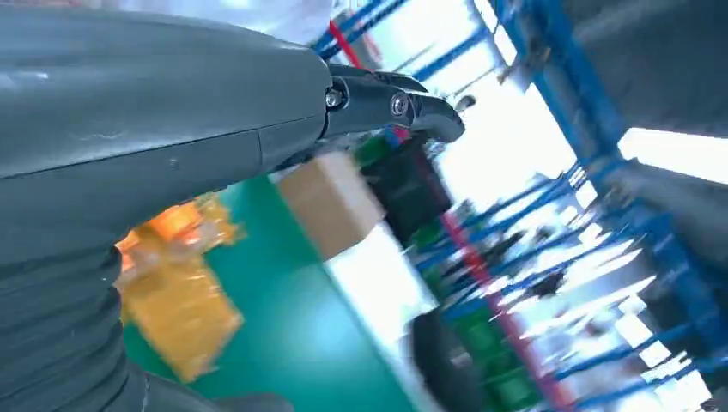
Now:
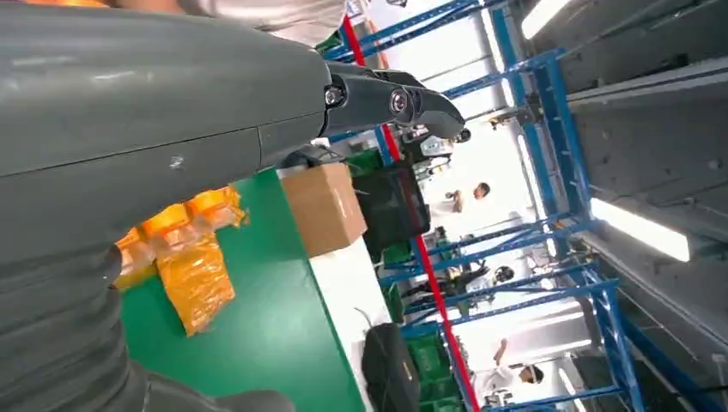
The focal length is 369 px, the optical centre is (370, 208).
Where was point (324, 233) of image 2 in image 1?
[335, 230]
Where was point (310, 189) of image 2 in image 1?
[310, 184]
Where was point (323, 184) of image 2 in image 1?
[321, 177]
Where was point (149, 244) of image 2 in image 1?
hidden
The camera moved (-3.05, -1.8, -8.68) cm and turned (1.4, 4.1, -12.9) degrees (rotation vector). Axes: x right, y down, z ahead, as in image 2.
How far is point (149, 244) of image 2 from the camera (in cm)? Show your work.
In image 1: hidden, so can't triangulate
Depth: about 41.3 cm
